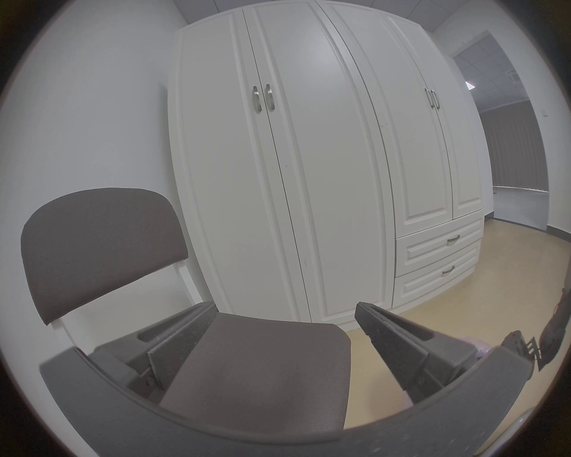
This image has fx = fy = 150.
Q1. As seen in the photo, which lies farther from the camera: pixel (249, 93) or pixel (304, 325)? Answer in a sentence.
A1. I'd go with pixel (249, 93).

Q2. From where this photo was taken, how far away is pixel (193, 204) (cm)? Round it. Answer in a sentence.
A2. Its depth is about 51cm.

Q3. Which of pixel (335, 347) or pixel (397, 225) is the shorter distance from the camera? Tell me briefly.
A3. Pixel (335, 347), by the look of it.

